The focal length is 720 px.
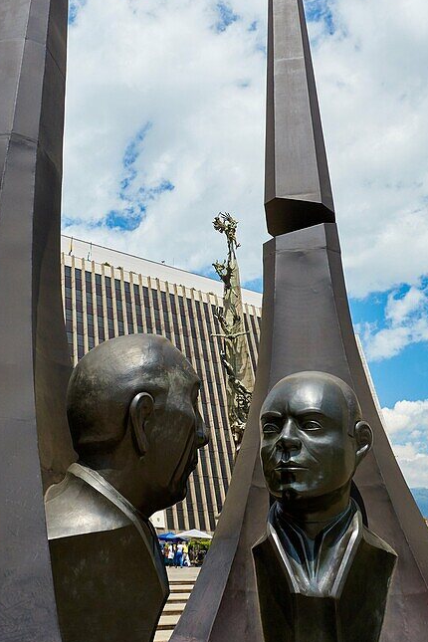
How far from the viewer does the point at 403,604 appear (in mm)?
5234

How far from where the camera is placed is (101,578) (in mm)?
3652

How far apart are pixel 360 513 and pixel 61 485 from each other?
7.72 feet

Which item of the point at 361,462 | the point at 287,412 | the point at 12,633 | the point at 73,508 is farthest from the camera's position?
the point at 361,462

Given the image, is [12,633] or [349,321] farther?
[349,321]

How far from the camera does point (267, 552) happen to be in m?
5.01

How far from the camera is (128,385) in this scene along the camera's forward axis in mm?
3772

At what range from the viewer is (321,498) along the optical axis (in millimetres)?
4823

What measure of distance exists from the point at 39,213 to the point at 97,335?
156ft

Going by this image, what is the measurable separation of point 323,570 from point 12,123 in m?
3.52

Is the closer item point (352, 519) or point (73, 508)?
point (73, 508)

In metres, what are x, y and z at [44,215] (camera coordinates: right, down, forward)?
(-1.13, -0.70, 4.69)

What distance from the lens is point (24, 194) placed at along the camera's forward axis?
14.1 ft

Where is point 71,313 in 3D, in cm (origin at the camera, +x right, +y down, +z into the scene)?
(-1028, -62, 5148)

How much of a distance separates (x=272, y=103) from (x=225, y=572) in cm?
449

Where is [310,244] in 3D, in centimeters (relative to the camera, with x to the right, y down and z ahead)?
(89, -72, 668)

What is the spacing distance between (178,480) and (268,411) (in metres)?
1.09

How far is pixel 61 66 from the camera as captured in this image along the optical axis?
5.25 meters

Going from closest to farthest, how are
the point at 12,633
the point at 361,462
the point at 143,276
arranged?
the point at 12,633
the point at 361,462
the point at 143,276

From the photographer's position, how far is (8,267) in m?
4.00

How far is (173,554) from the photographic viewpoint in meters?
33.1

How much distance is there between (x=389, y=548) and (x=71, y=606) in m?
2.45

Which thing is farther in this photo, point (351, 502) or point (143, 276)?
point (143, 276)
